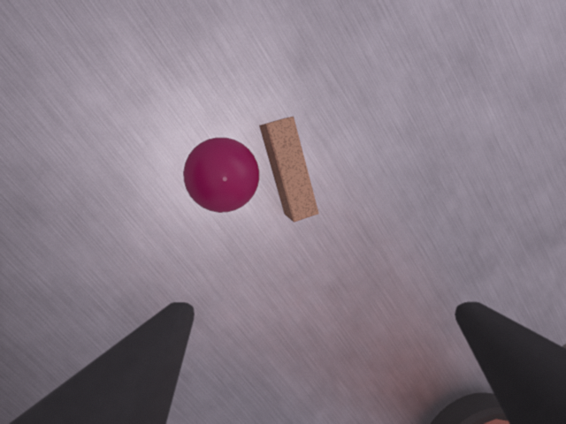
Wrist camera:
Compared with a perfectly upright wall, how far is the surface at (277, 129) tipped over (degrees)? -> 90
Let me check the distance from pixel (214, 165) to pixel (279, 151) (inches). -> 1.5
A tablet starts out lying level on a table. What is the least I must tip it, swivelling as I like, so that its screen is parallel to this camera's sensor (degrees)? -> 17
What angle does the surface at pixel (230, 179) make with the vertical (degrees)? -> 82
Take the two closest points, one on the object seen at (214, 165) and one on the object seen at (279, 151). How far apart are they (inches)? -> 0.4
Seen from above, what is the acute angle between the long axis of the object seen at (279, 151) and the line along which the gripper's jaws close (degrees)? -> 74
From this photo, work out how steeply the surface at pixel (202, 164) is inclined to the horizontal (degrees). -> 38
